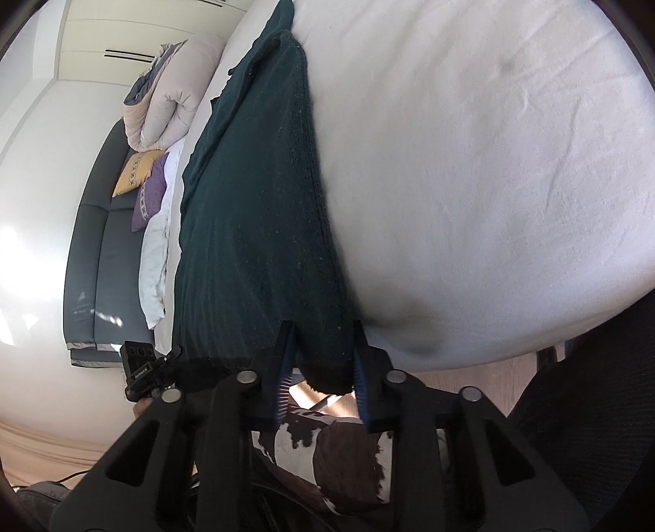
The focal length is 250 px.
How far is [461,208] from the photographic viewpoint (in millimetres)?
72

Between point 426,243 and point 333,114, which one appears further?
point 333,114

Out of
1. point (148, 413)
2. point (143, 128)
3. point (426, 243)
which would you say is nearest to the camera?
point (148, 413)

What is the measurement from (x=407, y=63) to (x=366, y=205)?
7.4 cm

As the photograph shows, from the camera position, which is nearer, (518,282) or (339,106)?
(518,282)

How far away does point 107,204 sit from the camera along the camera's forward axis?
123.3 cm

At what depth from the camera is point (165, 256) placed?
1.016 m

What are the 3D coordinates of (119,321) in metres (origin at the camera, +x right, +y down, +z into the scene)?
(-1.229, 0.359, 1.154)

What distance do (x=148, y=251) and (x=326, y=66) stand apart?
126.8 cm

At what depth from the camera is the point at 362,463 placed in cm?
16.7

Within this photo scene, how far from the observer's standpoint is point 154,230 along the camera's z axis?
3.563ft

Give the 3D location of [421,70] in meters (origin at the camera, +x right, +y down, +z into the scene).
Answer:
(0.044, -0.083, 0.080)

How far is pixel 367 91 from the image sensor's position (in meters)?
0.107

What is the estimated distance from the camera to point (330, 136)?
0.427 feet

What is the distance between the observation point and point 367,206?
0.108 metres

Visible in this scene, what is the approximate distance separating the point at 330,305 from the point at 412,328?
4.0 centimetres

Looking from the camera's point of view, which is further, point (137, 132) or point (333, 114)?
point (137, 132)

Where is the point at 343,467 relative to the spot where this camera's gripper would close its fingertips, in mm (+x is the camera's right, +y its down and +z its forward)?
(20, 154, 48)

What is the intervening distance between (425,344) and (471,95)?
3.96 inches

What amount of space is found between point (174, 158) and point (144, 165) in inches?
10.35

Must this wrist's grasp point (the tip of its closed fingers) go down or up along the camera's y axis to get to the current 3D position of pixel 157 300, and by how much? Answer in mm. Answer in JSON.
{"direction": "down", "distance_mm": 137}

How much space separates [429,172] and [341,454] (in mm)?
240

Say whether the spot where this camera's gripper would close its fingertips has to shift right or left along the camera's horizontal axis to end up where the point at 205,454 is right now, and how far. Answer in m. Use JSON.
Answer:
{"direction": "left", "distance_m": 0.028}

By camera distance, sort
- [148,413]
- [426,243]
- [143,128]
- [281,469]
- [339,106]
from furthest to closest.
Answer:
[143,128], [281,469], [339,106], [426,243], [148,413]

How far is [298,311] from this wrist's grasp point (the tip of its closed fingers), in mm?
17

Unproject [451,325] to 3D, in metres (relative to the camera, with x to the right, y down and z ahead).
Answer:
(0.050, 0.024, 0.085)

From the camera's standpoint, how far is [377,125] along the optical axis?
101 millimetres
